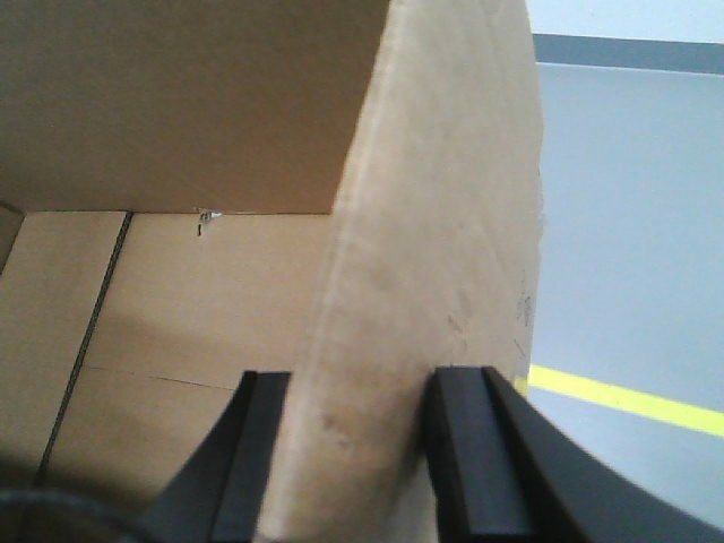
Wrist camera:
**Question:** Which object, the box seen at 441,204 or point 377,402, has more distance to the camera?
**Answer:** box seen at 441,204

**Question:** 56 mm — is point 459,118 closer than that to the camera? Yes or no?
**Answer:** No

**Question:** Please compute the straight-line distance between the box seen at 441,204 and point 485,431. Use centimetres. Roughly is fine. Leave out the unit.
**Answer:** 4

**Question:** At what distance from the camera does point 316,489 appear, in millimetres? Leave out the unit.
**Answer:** 77

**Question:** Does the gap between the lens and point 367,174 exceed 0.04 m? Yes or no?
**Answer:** Yes

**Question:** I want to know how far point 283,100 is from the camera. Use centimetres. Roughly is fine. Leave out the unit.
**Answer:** 24

